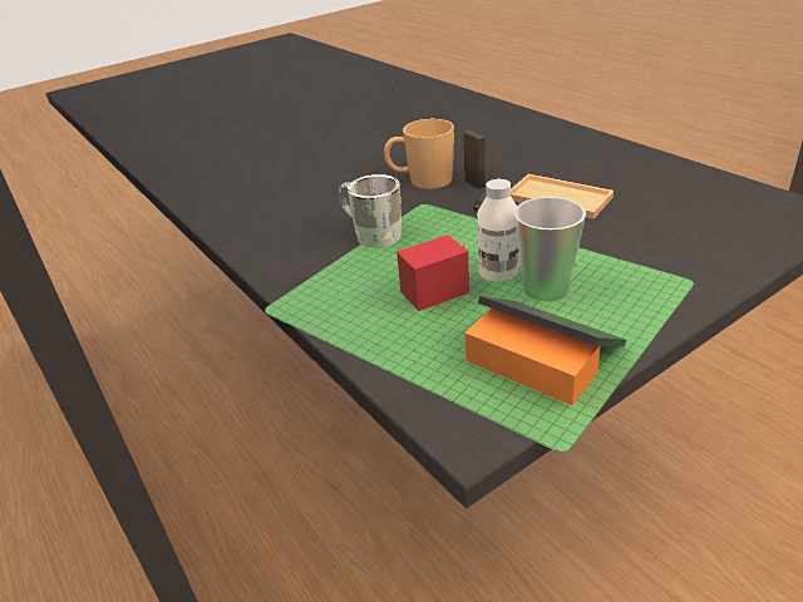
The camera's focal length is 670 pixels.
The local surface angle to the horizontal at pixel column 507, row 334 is 0 deg.
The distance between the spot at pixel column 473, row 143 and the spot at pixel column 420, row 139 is 8.4 centimetres.
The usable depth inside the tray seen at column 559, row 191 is 0.8 centimetres.
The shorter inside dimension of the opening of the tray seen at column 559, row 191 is 7.0 centimetres.
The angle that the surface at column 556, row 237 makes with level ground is 83 deg.
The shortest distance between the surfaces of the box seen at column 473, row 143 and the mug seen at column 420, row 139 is 1.7 centimetres.
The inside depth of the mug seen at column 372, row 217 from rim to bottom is 7.6 centimetres.
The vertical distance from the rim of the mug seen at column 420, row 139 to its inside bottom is 8.3 centimetres.
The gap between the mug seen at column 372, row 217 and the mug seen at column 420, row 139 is 12.5 centimetres.
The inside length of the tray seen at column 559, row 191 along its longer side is 13.7 centimetres.
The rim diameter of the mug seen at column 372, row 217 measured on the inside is 6.4 centimetres.
